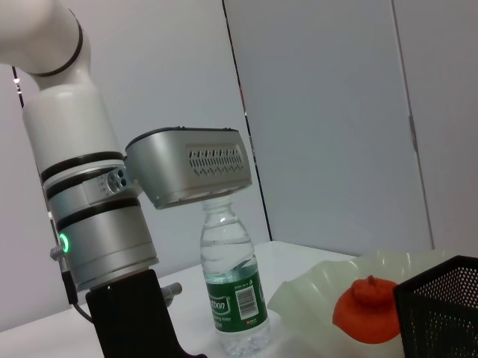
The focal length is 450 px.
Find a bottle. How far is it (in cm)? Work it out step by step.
Position in the image: (228, 257)
Edge pixels: (206, 282), (258, 271)
Size in the image = √((258 - 206)² + (282 - 271)²) = 53 px
Actual size ≈ 5.7 cm
Distance = focal length · actual size / size in the image = 450 · 5.7 / 53 = 48.4 cm
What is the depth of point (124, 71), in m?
0.842
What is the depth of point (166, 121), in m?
0.877
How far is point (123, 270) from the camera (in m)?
0.286
